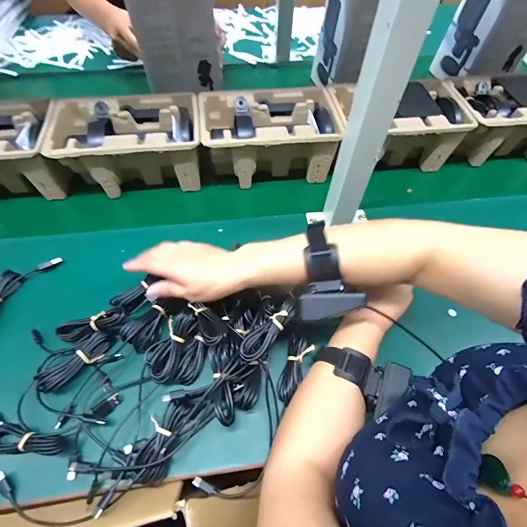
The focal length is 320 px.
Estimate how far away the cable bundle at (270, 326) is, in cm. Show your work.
Opposite edges: (289, 297), (246, 361)
True size ≈ 8.8 cm
Apparent size = sqrt((289 - 246)^2 + (361 - 297)^2) = 77 px
Depth = focal length * true size / apparent size = 320 * 8.8 / 77 = 36.6 cm
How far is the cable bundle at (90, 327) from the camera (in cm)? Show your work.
Opposite edges: (58, 336), (124, 312)
True size ≈ 8.7 cm
Apparent size = sqrt((124 - 58)^2 + (336 - 312)^2) = 70 px
Depth = focal length * true size / apparent size = 320 * 8.7 / 70 = 39.8 cm
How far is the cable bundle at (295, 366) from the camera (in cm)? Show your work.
Opposite edges: (304, 338), (279, 399)
True size ≈ 8.0 cm
Apparent size = sqrt((304 - 279)^2 + (399 - 338)^2) = 66 px
Depth = focal length * true size / apparent size = 320 * 8.0 / 66 = 38.8 cm
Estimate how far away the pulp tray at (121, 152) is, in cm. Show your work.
Opposite edges: (41, 151), (200, 143)
True size ≈ 27.3 cm
Apparent size = sqrt((200 - 41)^2 + (151 - 143)^2) = 159 px
Depth = focal length * true size / apparent size = 320 * 27.3 / 159 = 54.9 cm
